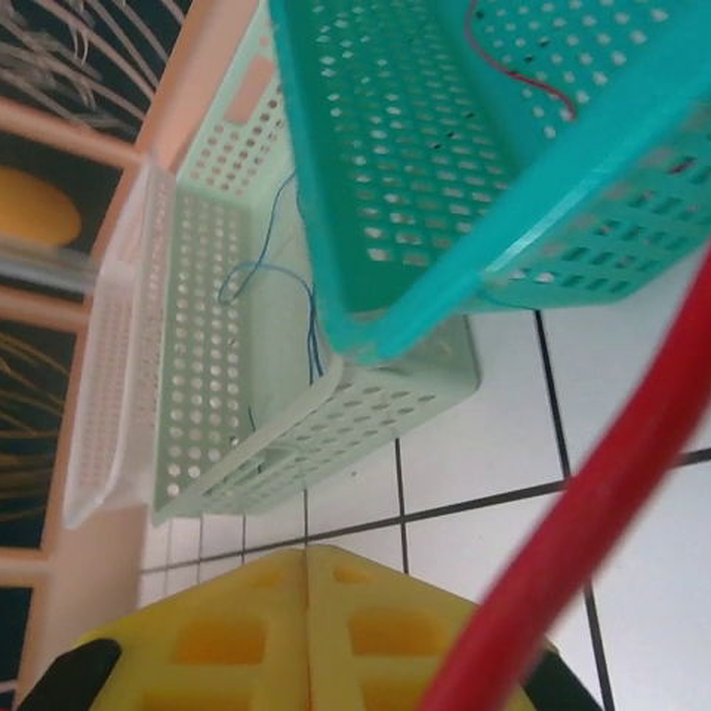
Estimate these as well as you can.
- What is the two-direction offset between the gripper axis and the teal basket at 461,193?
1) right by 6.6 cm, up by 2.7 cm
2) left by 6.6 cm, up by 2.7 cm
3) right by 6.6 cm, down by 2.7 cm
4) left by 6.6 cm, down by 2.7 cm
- 1)
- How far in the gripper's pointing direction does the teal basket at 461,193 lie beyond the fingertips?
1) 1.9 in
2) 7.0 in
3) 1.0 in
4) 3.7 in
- 2)
